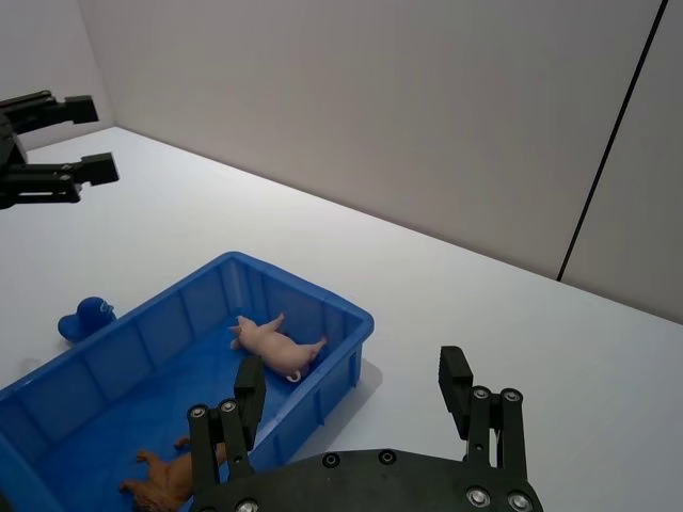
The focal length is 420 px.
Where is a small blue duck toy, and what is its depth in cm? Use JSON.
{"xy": [93, 315], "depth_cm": 41.1}
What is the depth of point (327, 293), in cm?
37.8
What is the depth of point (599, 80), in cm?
39.3
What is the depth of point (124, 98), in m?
0.927
